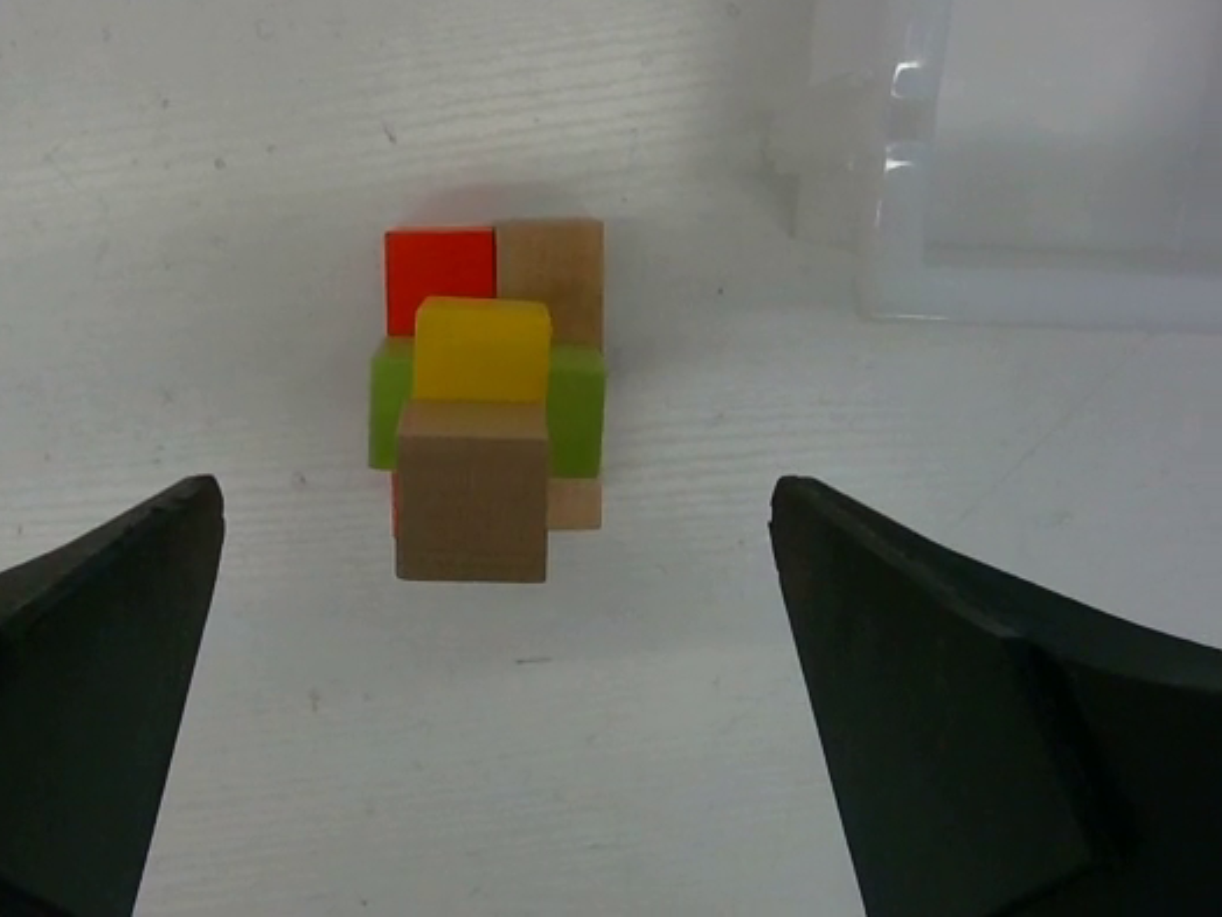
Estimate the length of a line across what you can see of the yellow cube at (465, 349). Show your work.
True span: about 2.4 cm
Endpoints: (416, 347), (549, 353)
Span in the image = sqrt((549 - 416)^2 + (353 - 347)^2) = 133 px
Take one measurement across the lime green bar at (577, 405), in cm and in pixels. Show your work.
True span: about 2.9 cm
Endpoints: (577, 346), (577, 477)
Span in the image = 477 - 346 = 131 px
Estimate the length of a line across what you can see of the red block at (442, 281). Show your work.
True span: about 2.5 cm
Endpoints: (385, 283), (495, 280)
Span in the image = sqrt((495 - 385)^2 + (283 - 280)^2) = 110 px
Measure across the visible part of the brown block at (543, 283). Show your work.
True span: about 2.4 cm
Endpoints: (497, 283), (602, 283)
Span in the image = 602 - 497 = 105 px
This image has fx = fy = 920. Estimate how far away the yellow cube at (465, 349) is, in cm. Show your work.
Distance from the camera = focal length * true span / span in the image = 920 * 2.4 / 133 = 16.6 cm
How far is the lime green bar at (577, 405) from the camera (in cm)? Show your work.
Distance from the camera = focal length * true span / span in the image = 920 * 2.9 / 131 = 20.4 cm
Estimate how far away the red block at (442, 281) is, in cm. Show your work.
Distance from the camera = focal length * true span / span in the image = 920 * 2.5 / 110 = 20.9 cm
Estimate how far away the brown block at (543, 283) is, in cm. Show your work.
Distance from the camera = focal length * true span / span in the image = 920 * 2.4 / 105 = 21.0 cm
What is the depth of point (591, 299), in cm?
21.5
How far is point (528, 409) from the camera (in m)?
0.164
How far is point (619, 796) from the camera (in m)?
0.265
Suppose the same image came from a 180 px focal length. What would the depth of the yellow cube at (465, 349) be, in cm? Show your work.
Distance from the camera = focal length * true span / span in the image = 180 * 2.4 / 133 = 3.2 cm
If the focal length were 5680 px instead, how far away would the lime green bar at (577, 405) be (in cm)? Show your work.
Distance from the camera = focal length * true span / span in the image = 5680 * 2.9 / 131 = 125.7 cm
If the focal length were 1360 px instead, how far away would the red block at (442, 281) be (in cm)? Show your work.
Distance from the camera = focal length * true span / span in the image = 1360 * 2.5 / 110 = 30.9 cm
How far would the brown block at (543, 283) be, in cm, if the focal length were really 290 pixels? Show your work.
Distance from the camera = focal length * true span / span in the image = 290 * 2.4 / 105 = 6.6 cm
